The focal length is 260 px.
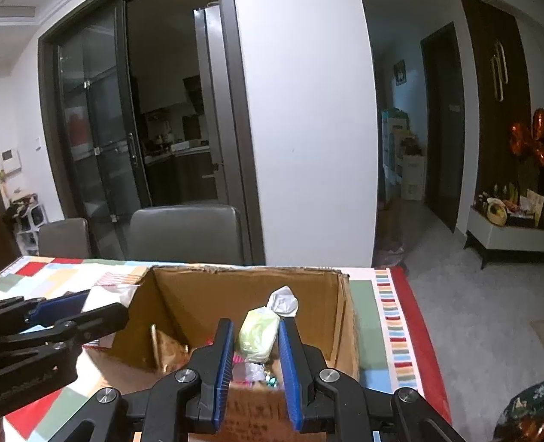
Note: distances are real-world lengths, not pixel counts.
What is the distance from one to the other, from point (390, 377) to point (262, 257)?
3.959ft

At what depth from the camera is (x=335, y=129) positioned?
3.726 ft

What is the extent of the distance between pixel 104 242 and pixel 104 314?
202.0 cm

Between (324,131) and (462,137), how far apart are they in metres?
1.790

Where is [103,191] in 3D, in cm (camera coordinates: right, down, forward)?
(-118.0, -24.1, 159.4)

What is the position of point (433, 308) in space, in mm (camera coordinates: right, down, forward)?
(981, 488, 1319)

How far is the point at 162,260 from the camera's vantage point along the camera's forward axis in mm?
674

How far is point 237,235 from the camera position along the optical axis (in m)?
0.634

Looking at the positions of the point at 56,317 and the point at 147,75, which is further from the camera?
the point at 147,75

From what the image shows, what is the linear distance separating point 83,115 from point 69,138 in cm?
23.8

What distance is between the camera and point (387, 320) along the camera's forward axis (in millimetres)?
377

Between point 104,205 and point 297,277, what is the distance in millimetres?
1837

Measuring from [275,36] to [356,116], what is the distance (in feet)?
1.719

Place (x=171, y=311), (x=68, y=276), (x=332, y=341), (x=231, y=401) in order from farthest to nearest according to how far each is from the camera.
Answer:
(x=68, y=276) > (x=171, y=311) > (x=332, y=341) > (x=231, y=401)

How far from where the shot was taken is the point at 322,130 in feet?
3.766

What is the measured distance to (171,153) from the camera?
125.01 inches

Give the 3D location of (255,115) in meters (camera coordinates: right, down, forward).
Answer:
(-0.072, -0.495, 1.173)

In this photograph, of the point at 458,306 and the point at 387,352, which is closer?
the point at 387,352

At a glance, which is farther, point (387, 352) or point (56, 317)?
point (387, 352)

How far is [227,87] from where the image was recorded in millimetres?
1247

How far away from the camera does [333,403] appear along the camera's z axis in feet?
0.211

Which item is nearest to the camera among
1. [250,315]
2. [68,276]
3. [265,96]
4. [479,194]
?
[250,315]

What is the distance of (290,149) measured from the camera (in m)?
1.208
